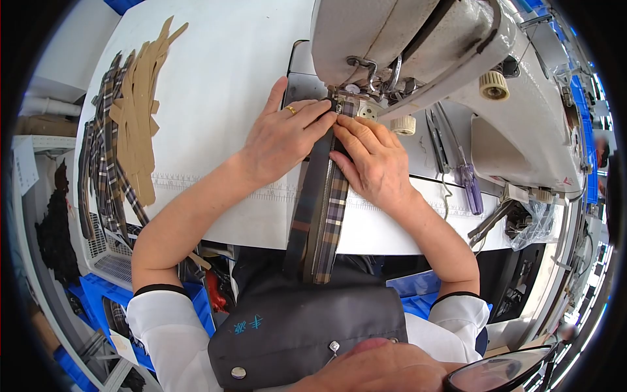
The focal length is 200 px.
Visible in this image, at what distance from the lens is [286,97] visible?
23.7 centimetres

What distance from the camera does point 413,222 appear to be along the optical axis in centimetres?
24.1

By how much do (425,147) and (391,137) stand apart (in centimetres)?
8.5

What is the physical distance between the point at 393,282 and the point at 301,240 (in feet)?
1.644

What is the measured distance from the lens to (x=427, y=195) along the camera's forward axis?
283 mm

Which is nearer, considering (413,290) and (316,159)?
(316,159)

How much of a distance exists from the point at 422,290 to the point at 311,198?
638mm

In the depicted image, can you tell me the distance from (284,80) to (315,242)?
0.657ft

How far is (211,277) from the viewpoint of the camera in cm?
81.1

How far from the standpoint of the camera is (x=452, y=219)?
29.5cm

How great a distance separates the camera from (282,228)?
10.22 inches

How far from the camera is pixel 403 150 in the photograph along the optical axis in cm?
22.6

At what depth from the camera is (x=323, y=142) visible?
0.750 ft

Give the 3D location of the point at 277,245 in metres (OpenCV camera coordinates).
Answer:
(-0.052, 0.060, 0.262)

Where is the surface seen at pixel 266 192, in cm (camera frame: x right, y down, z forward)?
(-6.3, -0.9, 25.2)

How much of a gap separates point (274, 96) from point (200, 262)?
52.8 cm

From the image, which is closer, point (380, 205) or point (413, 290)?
point (380, 205)

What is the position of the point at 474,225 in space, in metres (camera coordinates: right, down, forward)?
(0.314, 0.050, 0.306)

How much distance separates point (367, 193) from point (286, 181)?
0.336ft

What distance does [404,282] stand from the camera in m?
0.608
